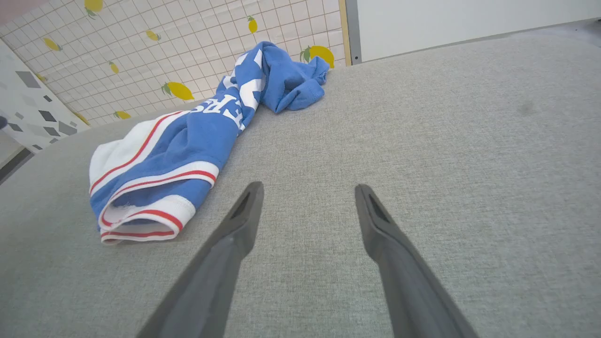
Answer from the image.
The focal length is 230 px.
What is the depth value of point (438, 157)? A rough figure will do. Around 19 cm.
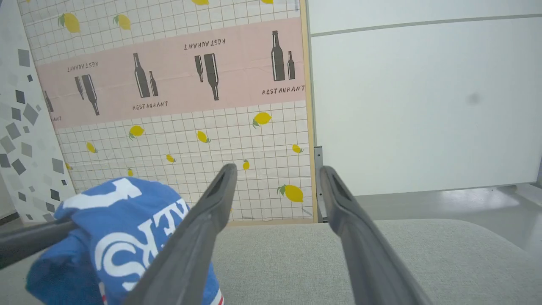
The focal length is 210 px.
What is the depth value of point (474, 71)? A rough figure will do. Around 90 cm.
